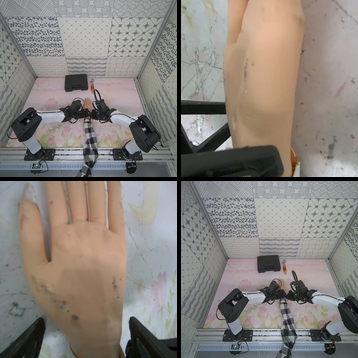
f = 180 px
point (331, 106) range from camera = 0.120 m.
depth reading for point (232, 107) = 0.117 m.
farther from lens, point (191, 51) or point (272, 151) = Point (191, 51).
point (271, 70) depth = 0.098 m.
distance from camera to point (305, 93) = 0.131 m.
